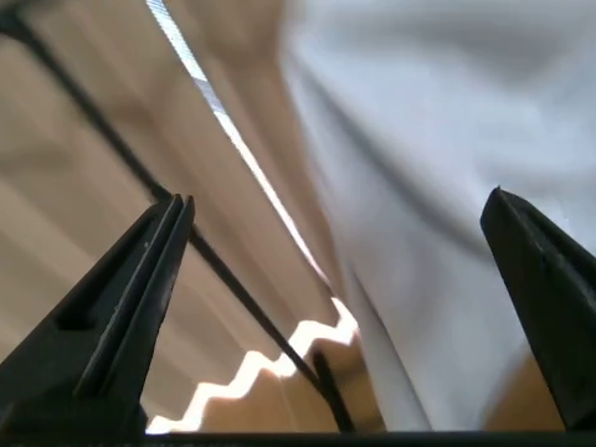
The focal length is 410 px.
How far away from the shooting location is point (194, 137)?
736mm

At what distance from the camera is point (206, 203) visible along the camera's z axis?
0.822 m

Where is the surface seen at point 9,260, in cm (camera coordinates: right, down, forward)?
(-53.7, 6.8, 76.4)

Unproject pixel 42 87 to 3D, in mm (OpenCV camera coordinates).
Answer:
(-382, -204, 614)

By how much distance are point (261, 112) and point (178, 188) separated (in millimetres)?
217

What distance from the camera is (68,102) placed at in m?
0.637

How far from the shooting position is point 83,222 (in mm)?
762

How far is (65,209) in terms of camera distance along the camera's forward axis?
737mm

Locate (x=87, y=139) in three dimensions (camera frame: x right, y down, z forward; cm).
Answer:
(-34.9, -13.9, 68.1)

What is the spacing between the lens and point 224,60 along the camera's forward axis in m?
0.679

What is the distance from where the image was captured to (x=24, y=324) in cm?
85.3

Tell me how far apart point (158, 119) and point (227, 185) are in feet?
0.576

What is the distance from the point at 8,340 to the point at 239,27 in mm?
789

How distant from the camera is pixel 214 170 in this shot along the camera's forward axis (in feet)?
2.540

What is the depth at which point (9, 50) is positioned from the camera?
1.917ft

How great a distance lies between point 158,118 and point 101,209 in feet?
0.662
